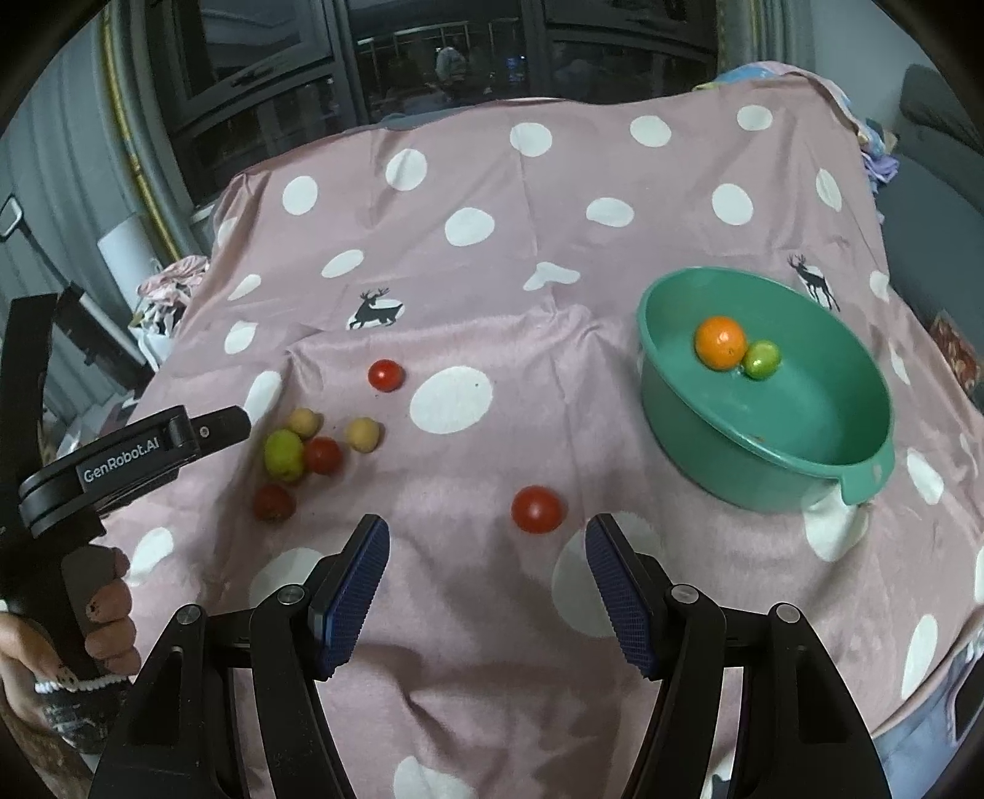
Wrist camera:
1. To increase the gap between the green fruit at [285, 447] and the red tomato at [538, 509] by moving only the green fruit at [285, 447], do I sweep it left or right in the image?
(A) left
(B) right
(A)
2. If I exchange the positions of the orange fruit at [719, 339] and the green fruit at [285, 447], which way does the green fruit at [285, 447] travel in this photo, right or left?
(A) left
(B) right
(B)
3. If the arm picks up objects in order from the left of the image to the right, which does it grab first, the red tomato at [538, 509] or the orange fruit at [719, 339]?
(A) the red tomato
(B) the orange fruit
(A)
